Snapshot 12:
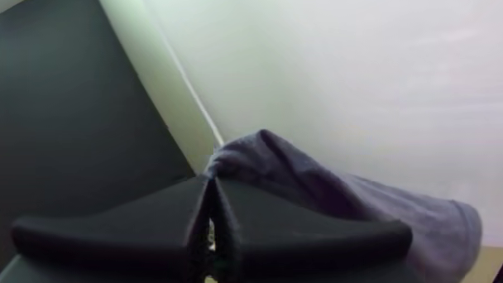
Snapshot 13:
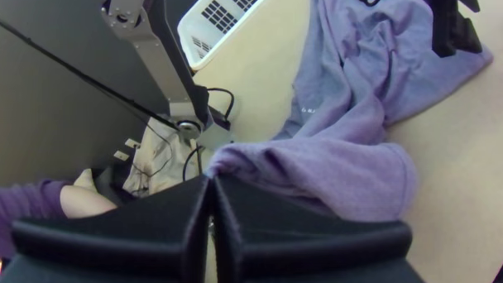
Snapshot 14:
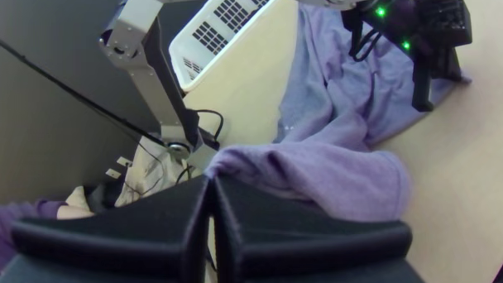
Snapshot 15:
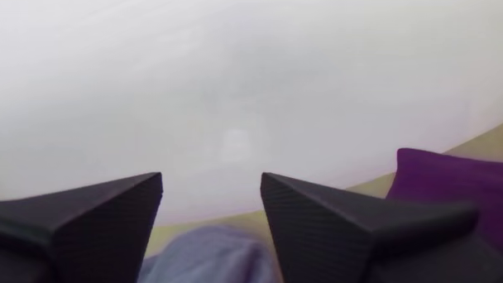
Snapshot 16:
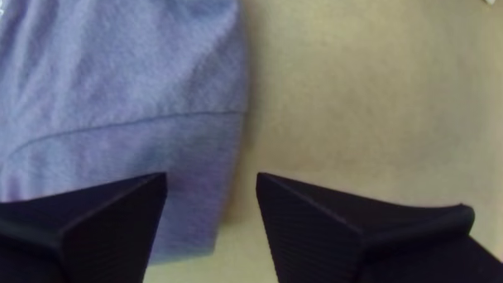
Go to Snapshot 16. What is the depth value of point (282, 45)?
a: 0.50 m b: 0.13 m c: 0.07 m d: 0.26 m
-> b
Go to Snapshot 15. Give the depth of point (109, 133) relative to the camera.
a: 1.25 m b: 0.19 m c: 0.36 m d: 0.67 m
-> c
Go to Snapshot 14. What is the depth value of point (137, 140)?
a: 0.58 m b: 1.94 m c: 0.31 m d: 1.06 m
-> b
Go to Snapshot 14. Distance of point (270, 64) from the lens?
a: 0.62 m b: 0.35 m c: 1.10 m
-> a
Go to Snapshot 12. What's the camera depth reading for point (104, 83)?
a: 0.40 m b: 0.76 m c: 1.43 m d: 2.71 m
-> c
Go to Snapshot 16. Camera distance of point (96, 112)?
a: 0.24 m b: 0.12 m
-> b
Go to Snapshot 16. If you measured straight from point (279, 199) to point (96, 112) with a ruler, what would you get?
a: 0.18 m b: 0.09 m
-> b
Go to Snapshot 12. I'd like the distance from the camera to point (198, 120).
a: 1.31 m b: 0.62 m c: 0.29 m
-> a
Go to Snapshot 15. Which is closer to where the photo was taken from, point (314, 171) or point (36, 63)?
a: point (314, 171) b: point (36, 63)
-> b
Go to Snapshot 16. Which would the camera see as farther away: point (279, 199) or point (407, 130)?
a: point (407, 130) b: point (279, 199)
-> a
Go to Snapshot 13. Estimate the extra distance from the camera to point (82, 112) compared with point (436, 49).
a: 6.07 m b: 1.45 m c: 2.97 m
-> b
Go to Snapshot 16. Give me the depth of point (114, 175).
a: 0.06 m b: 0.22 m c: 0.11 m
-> c
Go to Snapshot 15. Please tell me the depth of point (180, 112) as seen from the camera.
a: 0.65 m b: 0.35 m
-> b
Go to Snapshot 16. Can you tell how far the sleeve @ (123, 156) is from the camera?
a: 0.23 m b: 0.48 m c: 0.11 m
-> c
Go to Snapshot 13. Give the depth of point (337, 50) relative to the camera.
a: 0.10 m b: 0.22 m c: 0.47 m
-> c
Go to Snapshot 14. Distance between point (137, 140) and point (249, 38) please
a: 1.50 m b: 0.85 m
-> a
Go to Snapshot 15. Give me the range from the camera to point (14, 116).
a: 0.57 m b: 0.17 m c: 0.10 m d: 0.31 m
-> d
